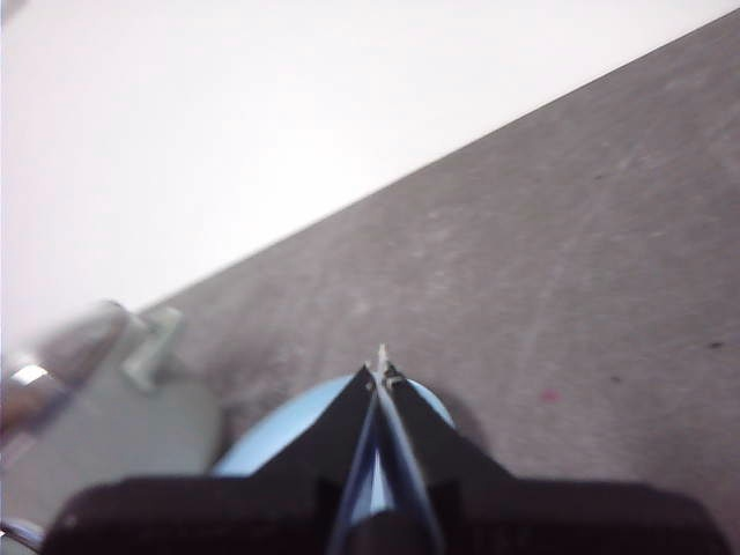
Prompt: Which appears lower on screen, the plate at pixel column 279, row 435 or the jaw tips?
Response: the plate at pixel column 279, row 435

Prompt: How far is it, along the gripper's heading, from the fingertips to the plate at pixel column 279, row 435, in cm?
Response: approx. 19.8 cm

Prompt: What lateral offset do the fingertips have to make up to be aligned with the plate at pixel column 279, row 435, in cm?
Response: 7.2 cm left

